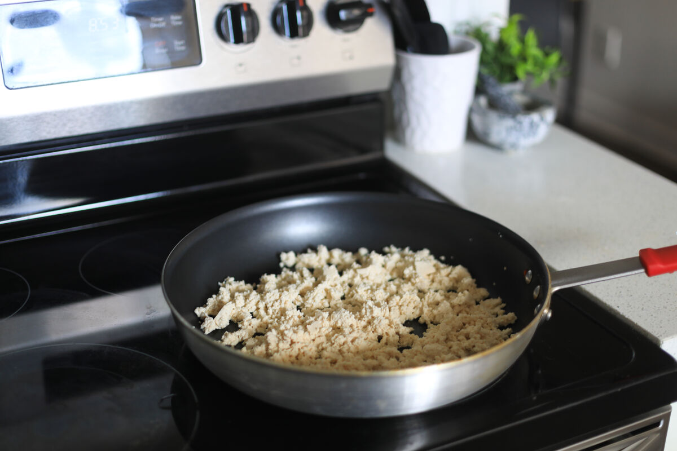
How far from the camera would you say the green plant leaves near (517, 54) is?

102.3 cm.

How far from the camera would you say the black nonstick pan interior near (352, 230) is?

86.1 cm.

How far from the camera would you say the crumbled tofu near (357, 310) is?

76.3 cm.

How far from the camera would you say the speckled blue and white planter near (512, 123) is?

96.4 cm.

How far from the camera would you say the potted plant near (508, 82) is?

103.9 cm.

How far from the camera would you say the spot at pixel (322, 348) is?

72.0 cm.

